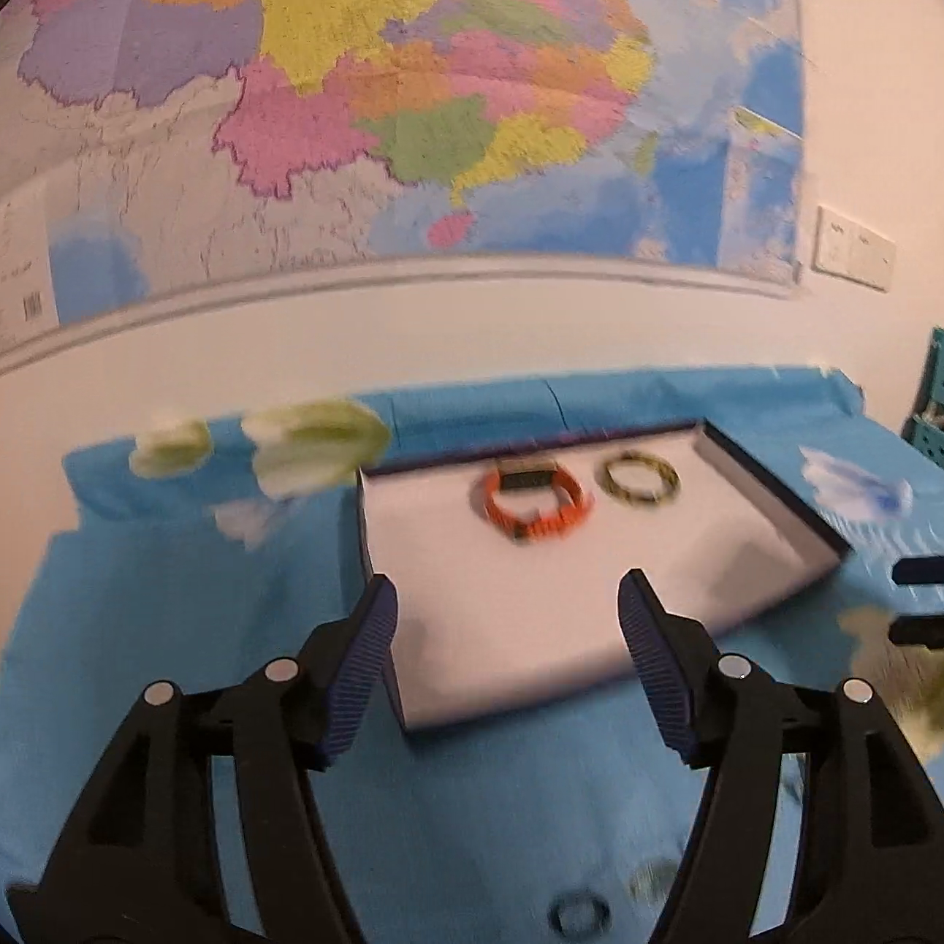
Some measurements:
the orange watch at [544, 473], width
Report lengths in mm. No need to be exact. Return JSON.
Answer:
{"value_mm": 69}
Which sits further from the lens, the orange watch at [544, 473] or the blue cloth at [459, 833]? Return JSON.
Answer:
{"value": "orange watch"}
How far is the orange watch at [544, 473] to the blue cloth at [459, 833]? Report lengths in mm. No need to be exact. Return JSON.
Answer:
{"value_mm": 235}
